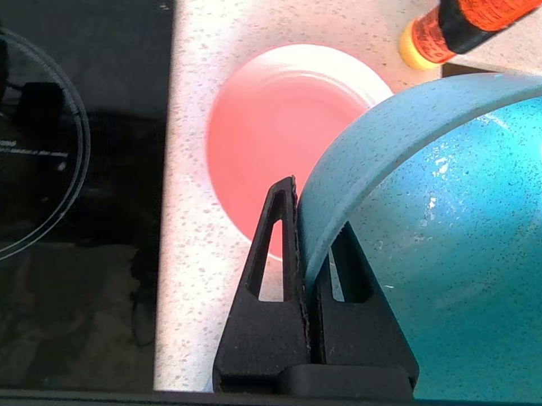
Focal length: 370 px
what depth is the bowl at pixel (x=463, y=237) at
16.4 centimeters
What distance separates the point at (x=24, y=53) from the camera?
29.5 centimeters
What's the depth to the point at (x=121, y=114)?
31.2 centimeters
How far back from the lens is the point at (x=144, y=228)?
31.0 centimeters
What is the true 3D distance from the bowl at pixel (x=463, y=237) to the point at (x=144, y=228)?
24.3 centimeters
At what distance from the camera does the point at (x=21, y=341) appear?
27.7 centimeters
